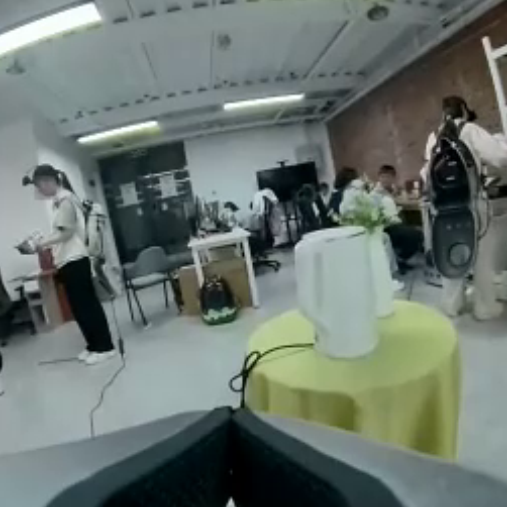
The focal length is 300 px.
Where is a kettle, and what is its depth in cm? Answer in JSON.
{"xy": [334, 267], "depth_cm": 54.6}
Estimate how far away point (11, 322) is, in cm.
340.2
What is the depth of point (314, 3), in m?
2.260
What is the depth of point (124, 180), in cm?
465.2
